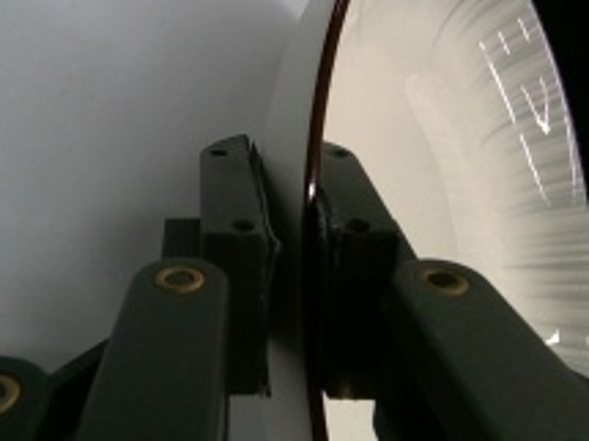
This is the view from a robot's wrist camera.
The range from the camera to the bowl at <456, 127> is 20.2 cm.
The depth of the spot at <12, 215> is 10.3 cm.
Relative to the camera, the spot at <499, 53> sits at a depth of 19.5 cm.
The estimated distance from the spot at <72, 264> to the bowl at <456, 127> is 13.7 cm.
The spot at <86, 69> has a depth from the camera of 12.0 cm.
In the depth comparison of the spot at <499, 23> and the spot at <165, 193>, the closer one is the spot at <165, 193>.
